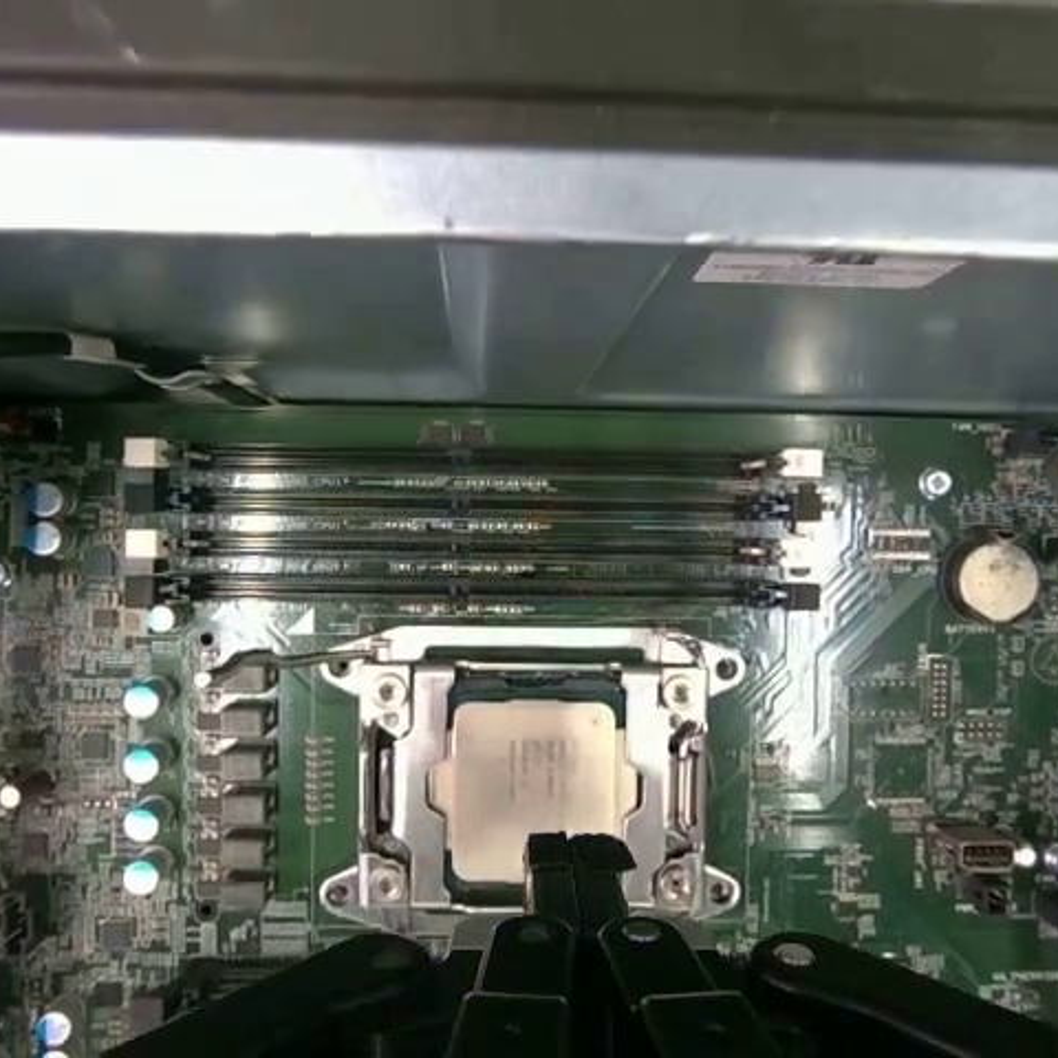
Question: Poking the round coin battery near x=988, y=580 so it moves toward the image's vertical centre line: right or left side?
Answer: Right.

Question: Dragging a cursor across the photo from the left edge to the right edge, which would it pass first, the round coin battery near x=988, y=580 or the chip near x=536, y=759?
Answer: The chip.

Question: Suppose the image is rotated 180 degrees. Which of the chip near x=536, y=759 or the round coin battery near x=988, y=580 would end up nearer the bottom edge?
Answer: The round coin battery.

